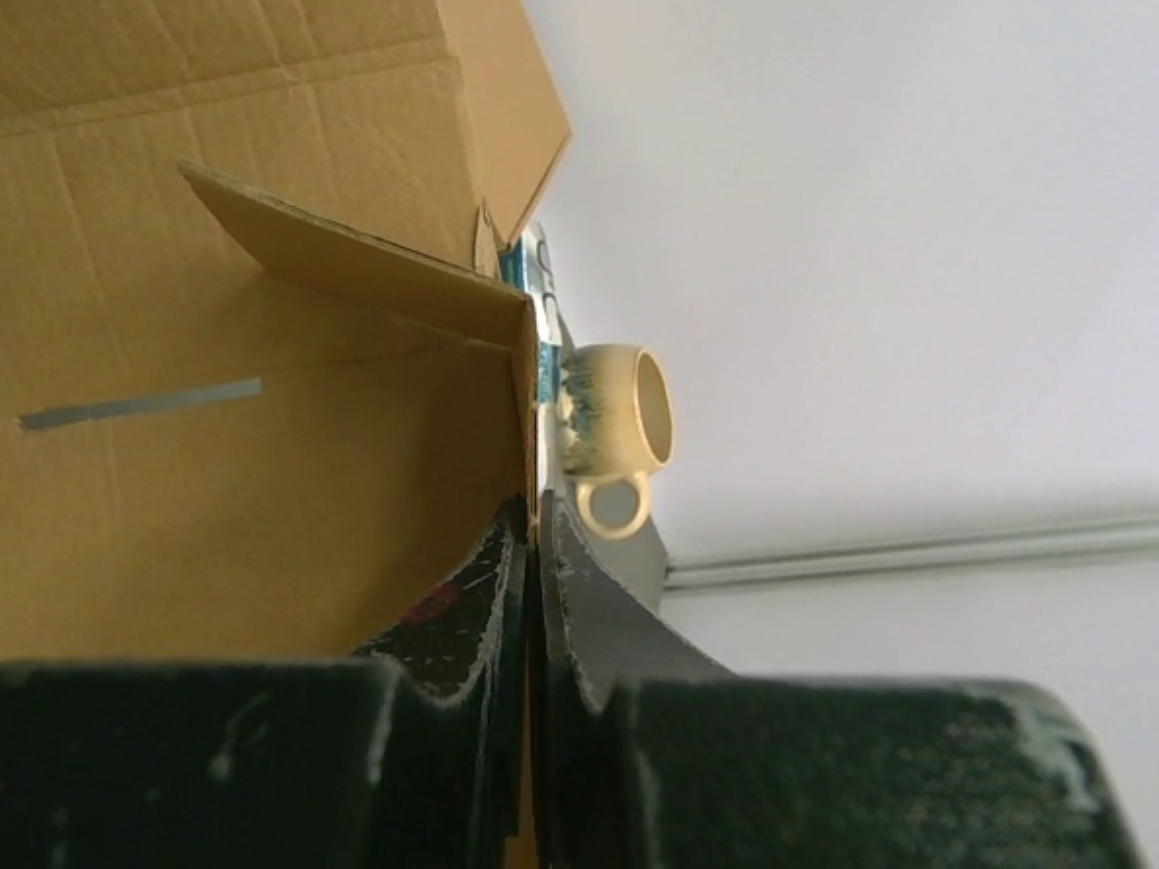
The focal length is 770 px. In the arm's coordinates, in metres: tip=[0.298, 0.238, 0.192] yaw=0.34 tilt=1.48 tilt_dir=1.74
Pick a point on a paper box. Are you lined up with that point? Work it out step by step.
Paper box: at (349, 71)
Going straight down, the gripper lands at: (122, 584)
Offset right in the image ≈ -0.049 m, after correcting for the viewing angle (in raw pixels, the point is right of the landing spot)
Offset up in the image ≈ 0.082 m
Image right, in the arm's axes = (cos(yaw), sin(yaw)) = (cos(0.34), sin(0.34)) = (0.943, 0.333)
Image up, in the arm's axes = (-sin(yaw), cos(yaw)) = (-0.333, 0.943)
Move = offset right × image right + offset up × image up = -0.049 × (0.943, 0.333) + 0.082 × (-0.333, 0.943) = (-0.074, 0.061) m
Goal = tip + move = (0.298, 0.238) + (-0.074, 0.061) = (0.224, 0.299) m
Length of the move = √((-0.074)² + 0.061²) = 0.096 m
Lined up (within 0.02 m)? 0.096 ≥ 0.02, so no
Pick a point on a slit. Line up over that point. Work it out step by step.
Slit: at (57, 417)
Going straight down, the gripper lands at: (122, 584)
Offset right in the image ≈ -0.031 m
Offset up in the image ≈ 0.033 m
Image right, in the arm's axes = (cos(yaw), sin(yaw)) = (cos(0.34), sin(0.34)) = (0.943, 0.333)
Image up, in the arm's axes = (-sin(yaw), cos(yaw)) = (-0.333, 0.943)
Move = offset right × image right + offset up × image up = -0.031 × (0.943, 0.333) + 0.033 × (-0.333, 0.943) = (-0.040, 0.021) m
Goal = tip + move = (0.298, 0.238) + (-0.040, 0.021) = (0.258, 0.259) m
Length of the move = √((-0.040)² + 0.021²) = 0.045 m
Lined up before moving (within 0.02 m)? 0.045 ≥ 0.02, so no
